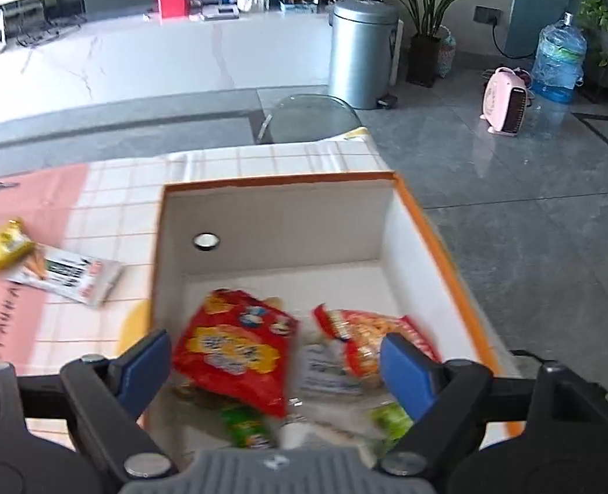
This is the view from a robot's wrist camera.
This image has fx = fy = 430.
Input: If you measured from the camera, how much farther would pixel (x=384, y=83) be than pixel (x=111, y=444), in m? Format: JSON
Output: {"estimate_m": 1.54}
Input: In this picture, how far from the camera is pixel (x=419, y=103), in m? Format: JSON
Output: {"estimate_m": 1.72}
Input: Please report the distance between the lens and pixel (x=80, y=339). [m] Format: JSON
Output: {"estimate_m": 0.37}
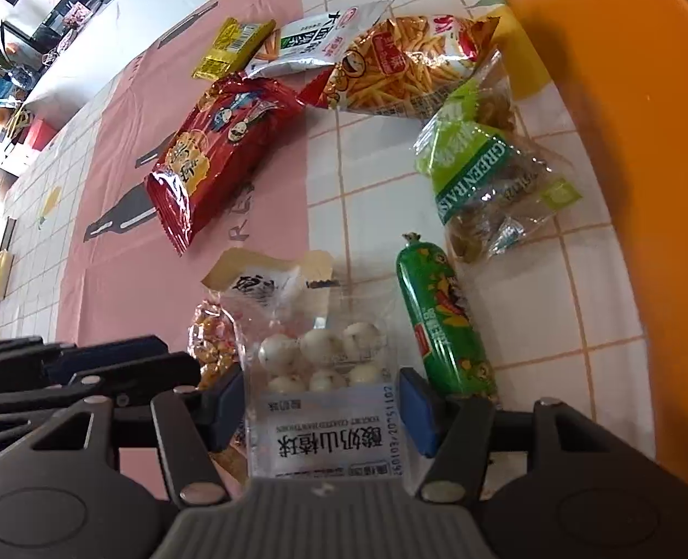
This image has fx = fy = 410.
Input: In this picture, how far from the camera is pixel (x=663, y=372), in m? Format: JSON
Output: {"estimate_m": 0.11}
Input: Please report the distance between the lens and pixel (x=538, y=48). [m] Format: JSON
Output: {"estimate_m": 0.18}
